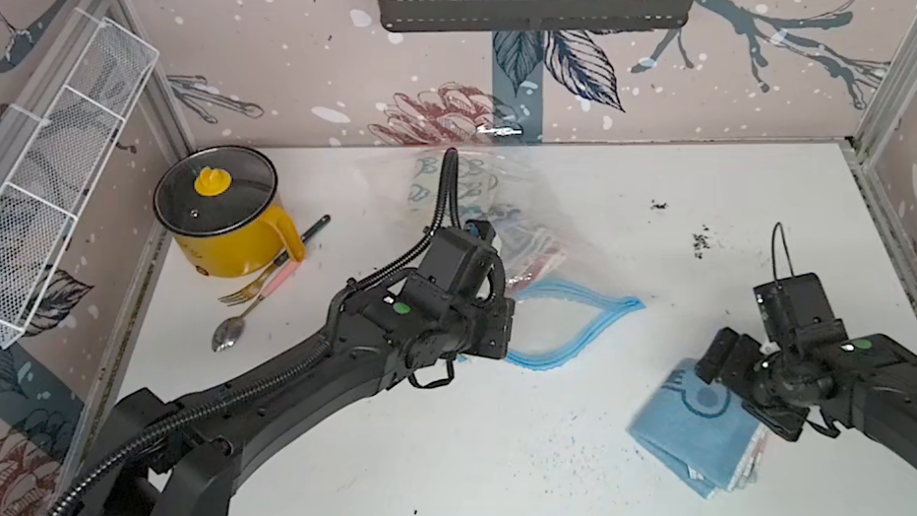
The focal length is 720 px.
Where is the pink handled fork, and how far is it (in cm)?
(236, 316), 101.7 cm
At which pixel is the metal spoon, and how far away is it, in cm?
(228, 332), 100.9 cm
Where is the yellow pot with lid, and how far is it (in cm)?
(224, 214), 98.3 cm
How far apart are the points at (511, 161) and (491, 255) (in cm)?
55.3
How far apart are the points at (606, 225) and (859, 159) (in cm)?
48.4
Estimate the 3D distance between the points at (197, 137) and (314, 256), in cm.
36.3
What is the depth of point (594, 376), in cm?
98.1
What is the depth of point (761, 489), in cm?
87.4
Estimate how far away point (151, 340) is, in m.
1.001
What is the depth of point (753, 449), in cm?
87.0
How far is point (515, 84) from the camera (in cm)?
118.7
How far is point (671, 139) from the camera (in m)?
1.269
